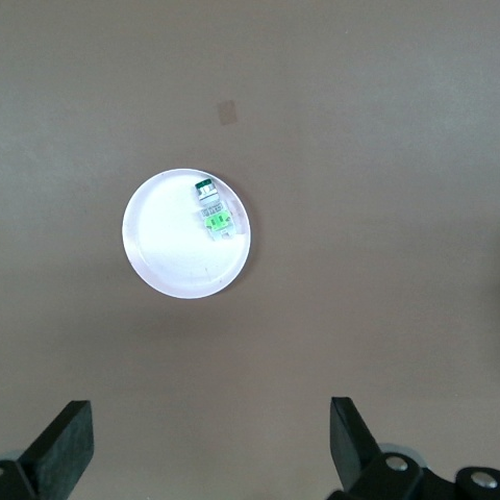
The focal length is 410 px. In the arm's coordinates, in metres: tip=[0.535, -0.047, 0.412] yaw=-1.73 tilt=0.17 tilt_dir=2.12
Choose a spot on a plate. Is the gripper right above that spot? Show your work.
Plate: pixel (172, 252)
Spot straight below the gripper: (271, 239)
Gap right in the picture ≈ -0.144 m
Gap up in the picture ≈ -0.019 m
Picture right, in the arm's axes = (cos(yaw), sin(yaw)) = (cos(-1.73), sin(-1.73)) = (-0.159, -0.987)
Picture up, in the arm's axes = (-sin(yaw), cos(yaw)) = (0.987, -0.159)
Move = gap right * picture right + gap up * picture up = -0.144 * (-0.159, -0.987) + (-0.019) * (0.987, -0.159) = (0.004, 0.145) m
Target = tip + move = (0.535, -0.047) + (0.004, 0.145) = (0.539, 0.098) m
Length of the move = sqrt(0.004^2 + 0.145^2) = 0.145 m
Lined up (within 0.02 m)? 0.145 >= 0.02, so no
